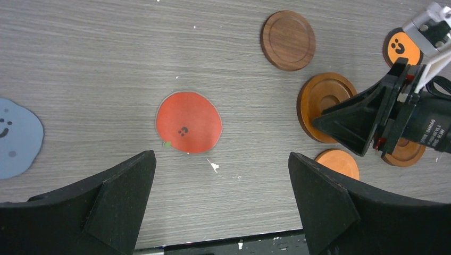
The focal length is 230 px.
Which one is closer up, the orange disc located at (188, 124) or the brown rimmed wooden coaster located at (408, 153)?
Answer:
the orange disc
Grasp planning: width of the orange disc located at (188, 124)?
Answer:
87 mm
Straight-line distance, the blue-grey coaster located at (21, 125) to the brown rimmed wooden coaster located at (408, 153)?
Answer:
562 mm
